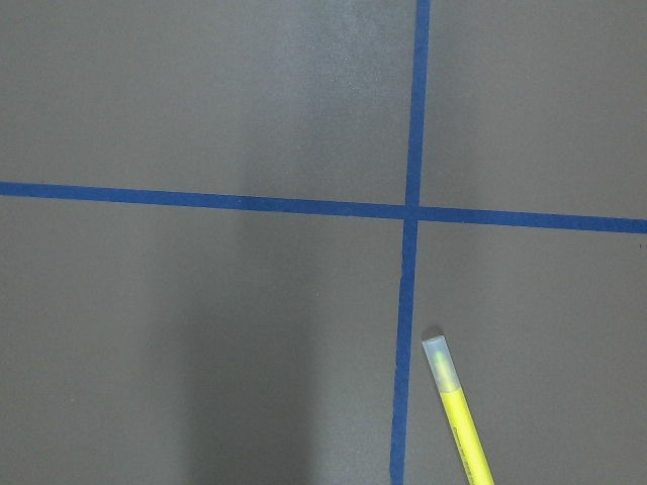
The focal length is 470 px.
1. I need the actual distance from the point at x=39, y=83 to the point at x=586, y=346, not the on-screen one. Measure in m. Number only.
0.439
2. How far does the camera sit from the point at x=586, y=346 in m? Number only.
0.324
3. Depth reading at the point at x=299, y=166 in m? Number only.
0.337
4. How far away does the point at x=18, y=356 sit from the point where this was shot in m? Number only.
0.335
